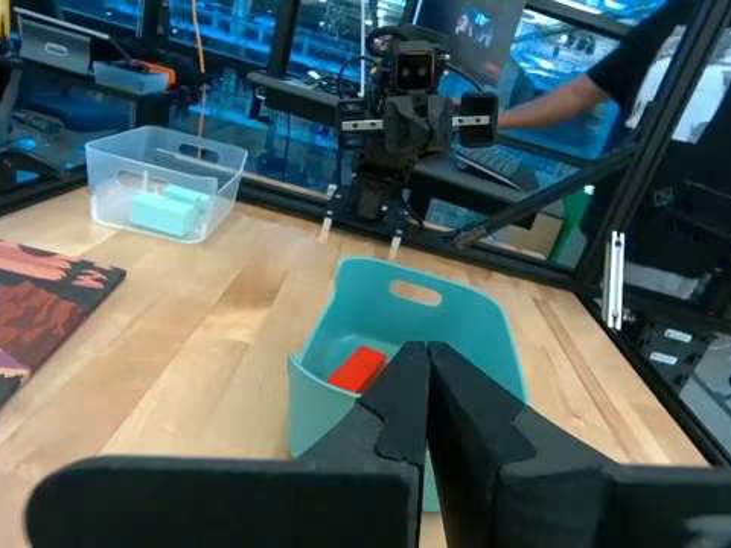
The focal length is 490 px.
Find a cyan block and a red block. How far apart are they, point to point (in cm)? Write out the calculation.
Cyan block: pixel (160, 213), depth ~ 55.6 cm
Red block: pixel (357, 372), depth ~ 39.6 cm
Difference across the image ~ 27.4 cm
Depth difference = 55.6 - 39.6 = 16.0 cm
Total distance = sqrt(difference across the image**2 + depth difference**2) = sqrt(27.4**2 + 16.0**2) = 31.7 cm
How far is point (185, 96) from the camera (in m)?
2.281
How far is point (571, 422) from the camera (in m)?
0.457
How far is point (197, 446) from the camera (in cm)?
30.6
